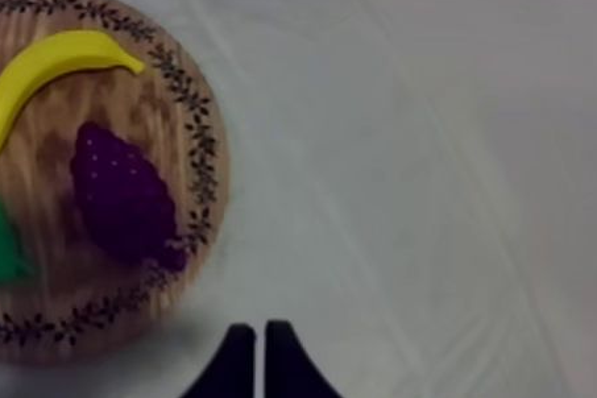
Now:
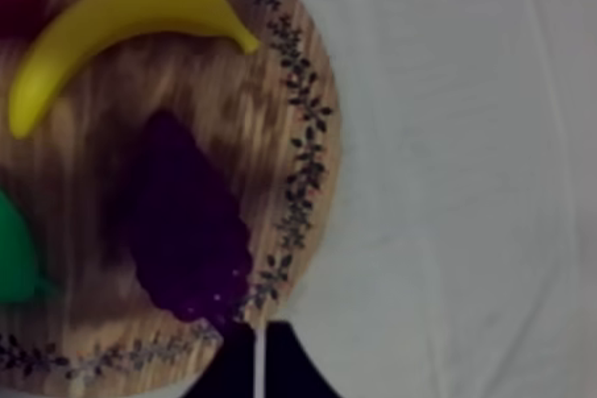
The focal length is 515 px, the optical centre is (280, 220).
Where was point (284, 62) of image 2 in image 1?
[165, 75]
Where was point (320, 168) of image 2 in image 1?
[212, 140]
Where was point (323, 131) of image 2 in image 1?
[206, 114]
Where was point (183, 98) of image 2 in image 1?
[100, 114]
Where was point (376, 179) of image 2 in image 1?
[260, 144]
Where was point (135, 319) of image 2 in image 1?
[100, 281]
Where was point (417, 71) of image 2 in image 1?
[269, 62]
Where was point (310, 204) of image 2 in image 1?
[211, 167]
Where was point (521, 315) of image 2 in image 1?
[430, 232]
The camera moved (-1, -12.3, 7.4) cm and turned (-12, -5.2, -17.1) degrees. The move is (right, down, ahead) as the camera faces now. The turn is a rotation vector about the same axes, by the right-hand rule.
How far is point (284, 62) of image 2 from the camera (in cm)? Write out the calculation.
Match in image 1: (165, 75)
Lens distortion: too large to triangulate
Estimated depth ≈ 29.9 cm
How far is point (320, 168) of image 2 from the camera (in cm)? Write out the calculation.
Match in image 1: (212, 140)
Lens distortion: small
With the camera's turn undone = (212, 140) rotated by (12, 5.2, 17.1) degrees = (300, 16)
Disparity in y = 16 − 168 = -152 px
Pixels from centre = 16 − 220 = -204 px
Depth = (focal length × move down − pixels from centre × move ahead) / disparity = (515 × (-12.3) − (-204) × 7.4) / (-152) = (-6334.5 − (-1509.6)) / (-152) = -4824.9 / (-152) = 31.7 cm
